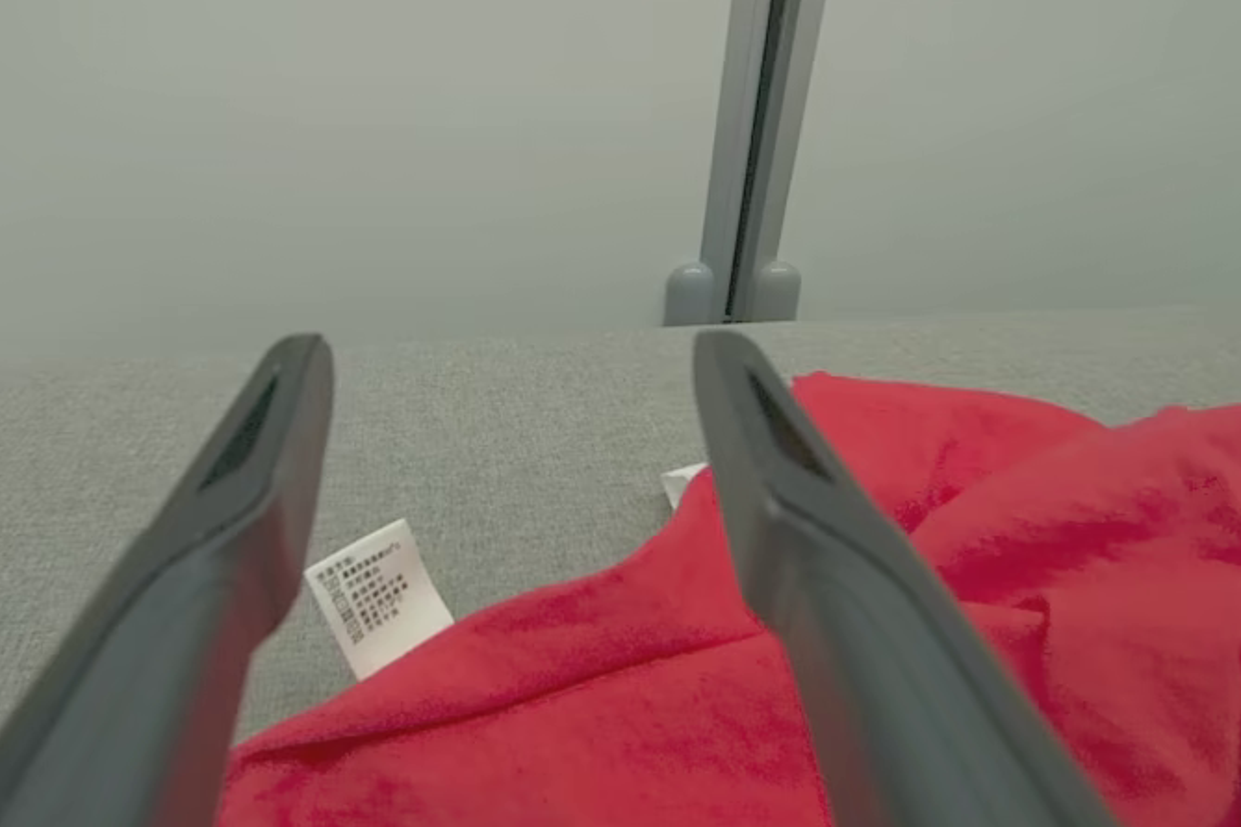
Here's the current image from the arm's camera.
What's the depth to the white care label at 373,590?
The distance between the lens and the white care label at 373,590 is 21.1 centimeters.
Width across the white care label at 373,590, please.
The estimated width of the white care label at 373,590 is 2.5 centimeters.
